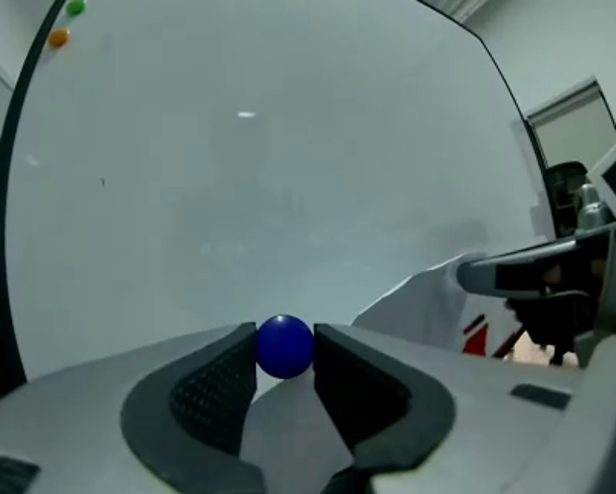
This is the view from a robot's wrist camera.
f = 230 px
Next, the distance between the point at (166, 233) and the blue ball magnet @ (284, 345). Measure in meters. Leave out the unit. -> 0.135
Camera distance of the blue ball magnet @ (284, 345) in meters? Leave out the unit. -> 0.111
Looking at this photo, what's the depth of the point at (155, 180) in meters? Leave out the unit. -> 0.168
